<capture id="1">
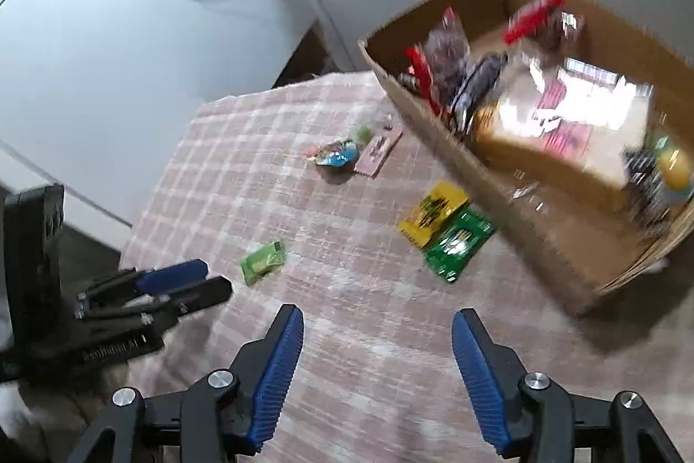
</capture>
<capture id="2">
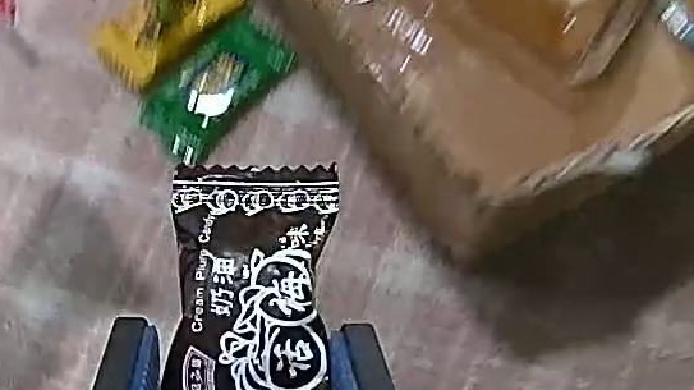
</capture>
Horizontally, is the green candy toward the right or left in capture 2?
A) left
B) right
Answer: A
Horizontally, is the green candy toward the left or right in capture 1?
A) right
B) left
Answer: A
